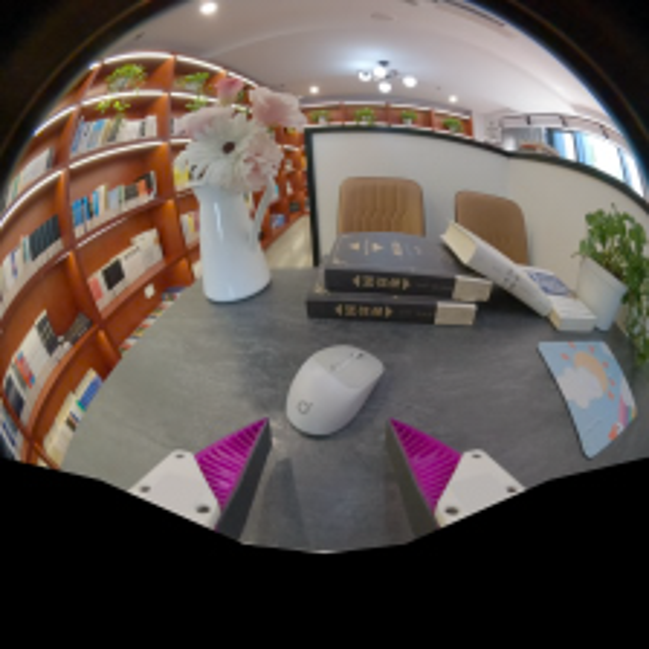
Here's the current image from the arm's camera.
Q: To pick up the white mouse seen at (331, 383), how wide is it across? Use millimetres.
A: 61 millimetres
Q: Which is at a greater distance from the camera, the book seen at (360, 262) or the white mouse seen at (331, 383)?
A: the book
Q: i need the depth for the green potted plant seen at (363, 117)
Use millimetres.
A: 3162 millimetres
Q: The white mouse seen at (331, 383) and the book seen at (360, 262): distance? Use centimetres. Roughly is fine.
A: 19 centimetres
